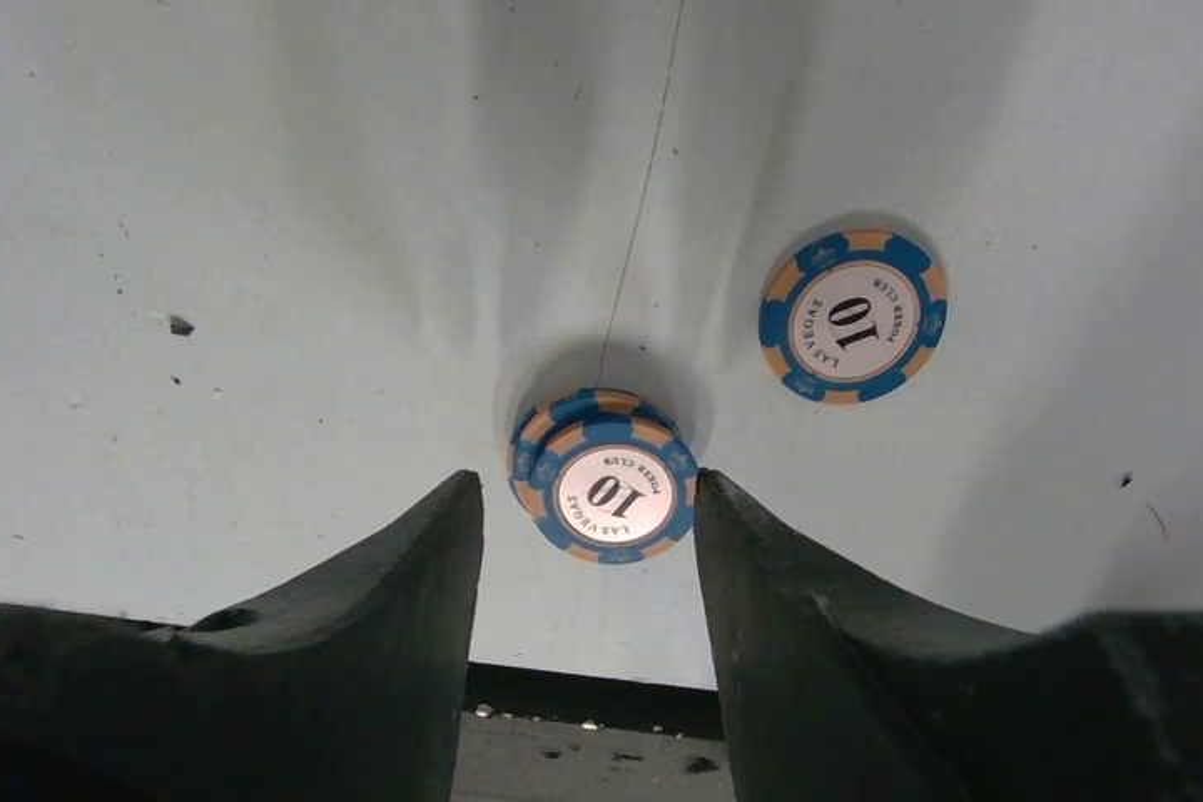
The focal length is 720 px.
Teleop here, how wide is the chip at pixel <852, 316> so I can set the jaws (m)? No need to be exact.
roughly 0.04 metres
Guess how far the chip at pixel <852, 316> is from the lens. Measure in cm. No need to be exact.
roughly 16 centimetres
